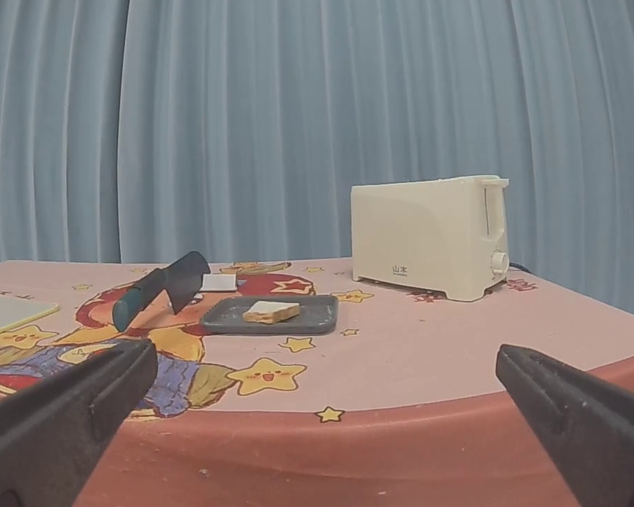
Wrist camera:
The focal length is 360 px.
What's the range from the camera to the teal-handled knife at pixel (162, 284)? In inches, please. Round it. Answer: 17 in
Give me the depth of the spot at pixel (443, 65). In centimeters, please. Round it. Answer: 121 cm
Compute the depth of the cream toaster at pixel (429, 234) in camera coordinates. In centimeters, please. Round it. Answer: 48 cm
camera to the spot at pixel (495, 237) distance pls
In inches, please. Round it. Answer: 19 in
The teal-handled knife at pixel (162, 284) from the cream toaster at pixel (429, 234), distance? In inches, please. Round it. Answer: 14 in
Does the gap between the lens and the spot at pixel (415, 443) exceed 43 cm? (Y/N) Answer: N
